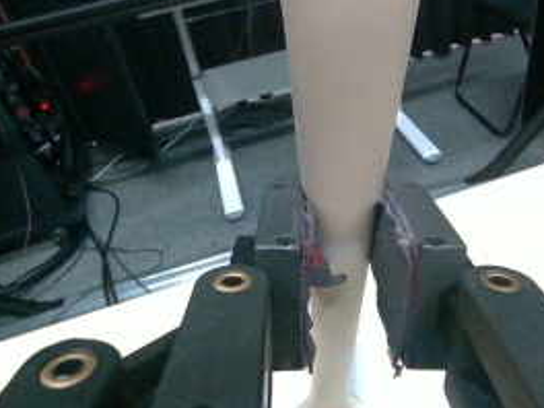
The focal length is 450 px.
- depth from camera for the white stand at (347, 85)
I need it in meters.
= 0.074
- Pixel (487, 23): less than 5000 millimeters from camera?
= Yes
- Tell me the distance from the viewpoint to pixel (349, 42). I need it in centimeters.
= 6.8
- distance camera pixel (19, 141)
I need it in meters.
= 1.412
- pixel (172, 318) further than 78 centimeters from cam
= No
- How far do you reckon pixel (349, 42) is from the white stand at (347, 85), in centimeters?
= 0.8
